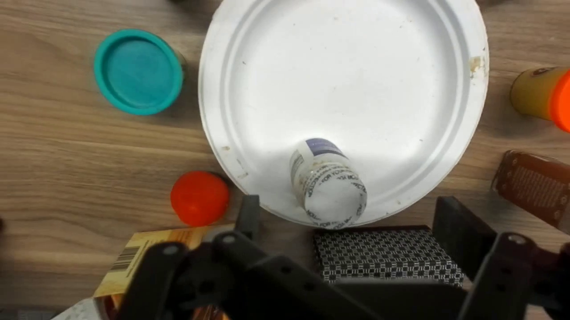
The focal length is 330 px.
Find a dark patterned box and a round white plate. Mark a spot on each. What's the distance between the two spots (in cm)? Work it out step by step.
Dark patterned box: at (387, 253), depth ≈ 25.9 cm
Round white plate: at (338, 88), depth ≈ 26.3 cm
Offset across the image ≈ 13.8 cm
Depth offset = 26.3 - 25.9 = 0.4 cm
Distance = √(offset across the image² + depth offset²) = √(13.8² + 0.4²) = 13.8 cm
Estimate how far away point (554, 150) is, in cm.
29.3
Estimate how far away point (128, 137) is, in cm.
26.4
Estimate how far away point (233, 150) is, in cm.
25.4
